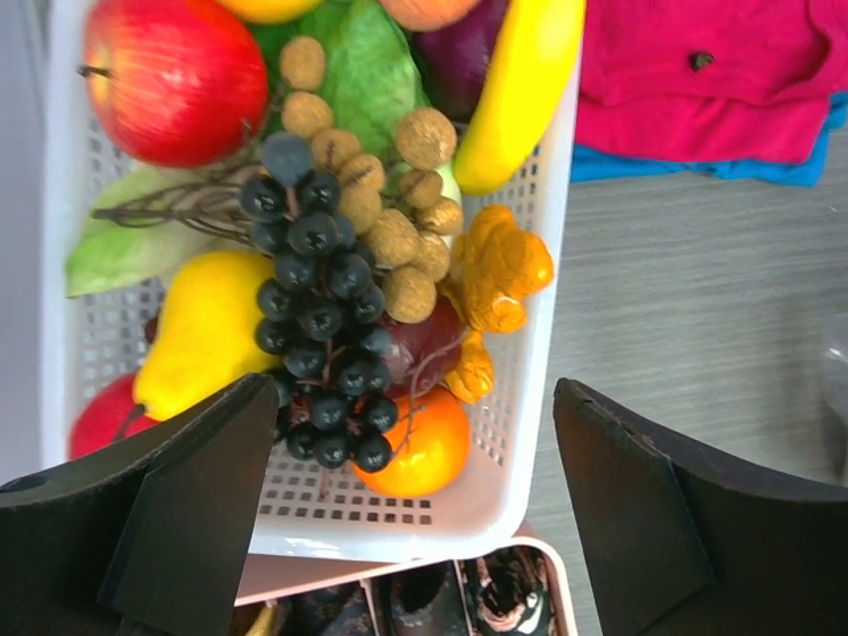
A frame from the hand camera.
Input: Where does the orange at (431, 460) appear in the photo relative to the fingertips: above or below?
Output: below
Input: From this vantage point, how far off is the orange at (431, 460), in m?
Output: approx. 0.300 m
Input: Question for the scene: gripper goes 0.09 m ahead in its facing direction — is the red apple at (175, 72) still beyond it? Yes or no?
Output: yes
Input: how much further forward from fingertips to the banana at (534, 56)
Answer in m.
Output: approx. 0.153 m
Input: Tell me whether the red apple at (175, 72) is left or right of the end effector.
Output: left
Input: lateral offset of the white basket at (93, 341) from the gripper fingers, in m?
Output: 0.180 m to the left
